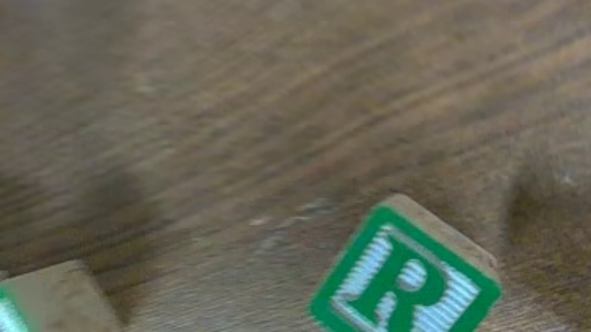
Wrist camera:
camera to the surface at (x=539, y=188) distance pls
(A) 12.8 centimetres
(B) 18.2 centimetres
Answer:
(A) 12.8 centimetres
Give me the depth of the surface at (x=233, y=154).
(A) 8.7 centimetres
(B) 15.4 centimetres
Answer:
(B) 15.4 centimetres
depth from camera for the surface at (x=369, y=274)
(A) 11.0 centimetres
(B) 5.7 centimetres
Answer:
(A) 11.0 centimetres
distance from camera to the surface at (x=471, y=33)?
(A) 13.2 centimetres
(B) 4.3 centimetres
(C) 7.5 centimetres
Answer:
(A) 13.2 centimetres
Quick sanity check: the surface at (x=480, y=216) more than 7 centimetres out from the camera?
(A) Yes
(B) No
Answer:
(A) Yes
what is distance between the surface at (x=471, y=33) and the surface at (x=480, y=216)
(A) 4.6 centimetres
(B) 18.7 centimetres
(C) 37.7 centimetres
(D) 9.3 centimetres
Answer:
(A) 4.6 centimetres
